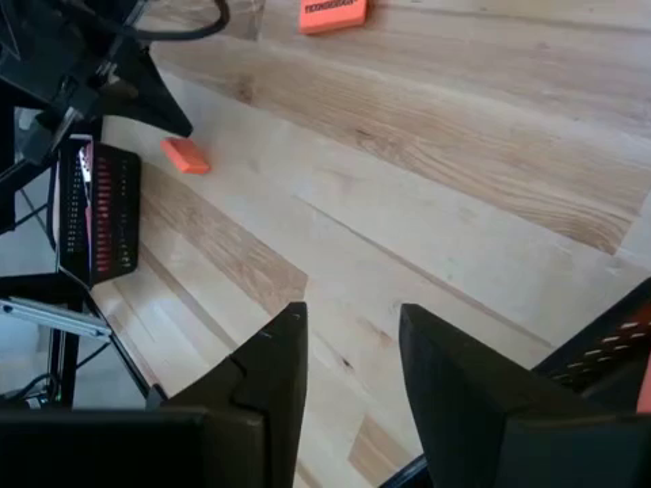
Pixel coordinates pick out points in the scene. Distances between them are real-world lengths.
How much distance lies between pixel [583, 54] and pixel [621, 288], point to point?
approximately 92 mm
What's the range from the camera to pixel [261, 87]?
approximately 316 mm
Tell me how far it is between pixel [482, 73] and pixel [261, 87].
approximately 167 mm
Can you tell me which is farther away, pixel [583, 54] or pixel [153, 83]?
pixel [153, 83]
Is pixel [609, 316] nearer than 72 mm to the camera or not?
no
